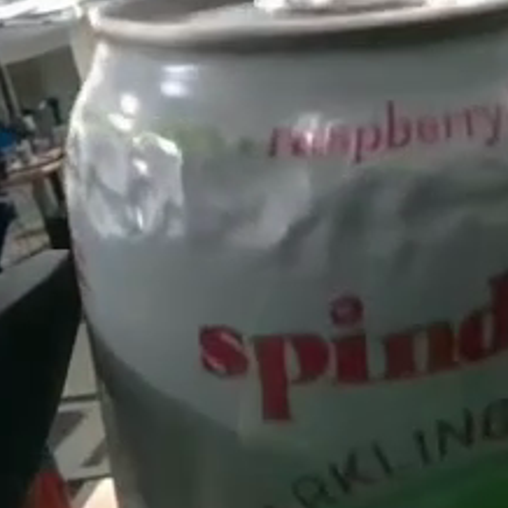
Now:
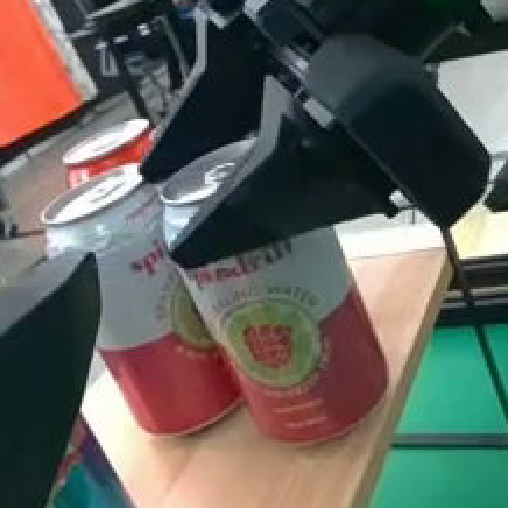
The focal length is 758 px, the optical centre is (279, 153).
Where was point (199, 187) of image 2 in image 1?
out of view
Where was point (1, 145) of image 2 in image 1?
out of view
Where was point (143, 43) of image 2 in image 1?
out of view
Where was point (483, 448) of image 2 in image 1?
out of view
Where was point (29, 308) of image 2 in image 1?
on the gripper
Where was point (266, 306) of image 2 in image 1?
out of view
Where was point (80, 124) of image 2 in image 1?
out of view
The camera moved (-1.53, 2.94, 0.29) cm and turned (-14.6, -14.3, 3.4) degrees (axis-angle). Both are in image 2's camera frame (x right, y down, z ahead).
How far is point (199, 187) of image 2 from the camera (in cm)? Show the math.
Match in image 1: out of view, so can't triangulate
Estimated depth ≈ 30.8 cm
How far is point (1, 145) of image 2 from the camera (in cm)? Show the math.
Match in image 1: out of view, so can't triangulate
Estimated depth ≈ 508.1 cm
